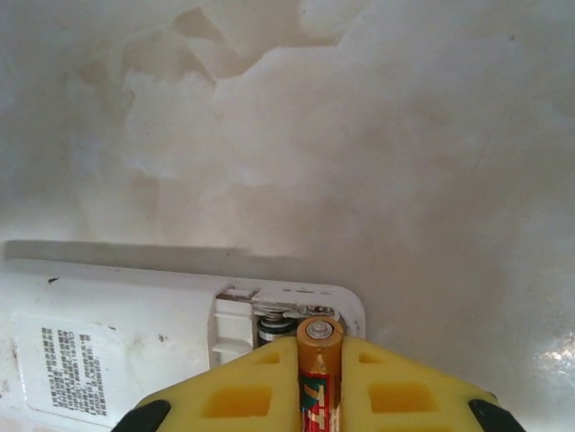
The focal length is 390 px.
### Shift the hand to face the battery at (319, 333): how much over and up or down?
right by 0.000m; up by 0.010m

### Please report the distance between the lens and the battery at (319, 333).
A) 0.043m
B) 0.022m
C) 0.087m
C

